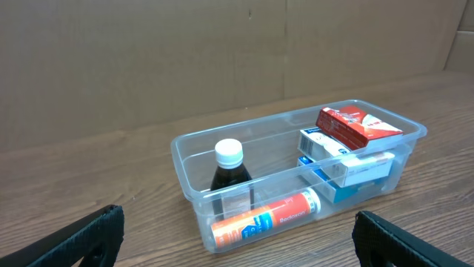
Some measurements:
Input: Where along the depth axis is the container, counting from the camera? Round it.
Output: 15 inches
Input: In the actual world, the container at x=267, y=134 is how far from the small dark bottle at x=231, y=175? Round it.
Output: 5 inches
Input: What does the container measure across? Round it.
Output: 6 inches
Input: Could you tell me the width of the white cap at x=229, y=154? Round it.
Output: 1 inch
